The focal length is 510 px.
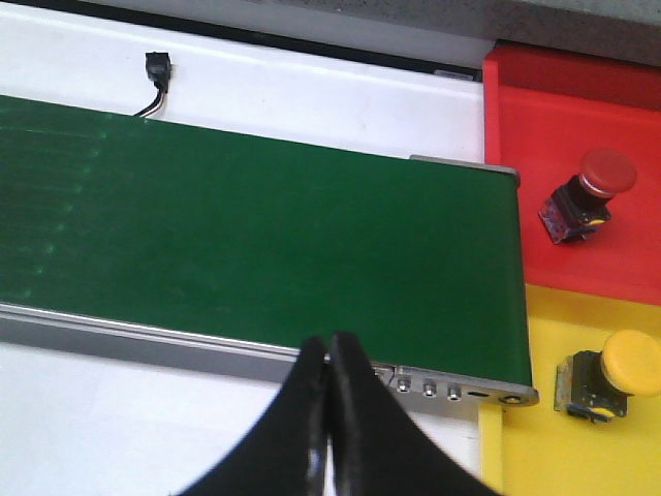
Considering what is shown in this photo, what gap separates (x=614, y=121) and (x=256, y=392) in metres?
0.415

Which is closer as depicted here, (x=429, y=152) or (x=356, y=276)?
(x=356, y=276)

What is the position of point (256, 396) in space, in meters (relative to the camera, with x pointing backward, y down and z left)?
(-0.334, 0.105, 0.046)

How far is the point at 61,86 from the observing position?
46.4cm

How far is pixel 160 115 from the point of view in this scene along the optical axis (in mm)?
450

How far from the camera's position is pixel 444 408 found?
0.333 metres

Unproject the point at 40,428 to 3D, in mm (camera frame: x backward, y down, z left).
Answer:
(-313, 117, 175)

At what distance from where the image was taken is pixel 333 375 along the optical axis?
0.092 meters

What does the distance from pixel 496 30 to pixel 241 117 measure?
23.7 cm

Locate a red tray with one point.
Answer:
(578,166)

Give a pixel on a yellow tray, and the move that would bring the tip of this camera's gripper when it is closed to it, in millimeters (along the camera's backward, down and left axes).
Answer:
(558,455), offset (-210, 108, -144)

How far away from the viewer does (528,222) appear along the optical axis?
0.421 metres

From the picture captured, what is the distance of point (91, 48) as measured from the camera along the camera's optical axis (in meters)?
0.492

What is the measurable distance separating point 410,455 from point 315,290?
232 millimetres

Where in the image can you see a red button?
(589,190)

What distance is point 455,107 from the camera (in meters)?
0.485

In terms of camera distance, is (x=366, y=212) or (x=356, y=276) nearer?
(x=356, y=276)

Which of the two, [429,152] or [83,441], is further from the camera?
[429,152]

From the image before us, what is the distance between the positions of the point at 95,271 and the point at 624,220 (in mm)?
407

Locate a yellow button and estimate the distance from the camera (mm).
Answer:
[615, 375], 282 mm

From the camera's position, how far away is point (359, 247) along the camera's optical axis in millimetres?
318
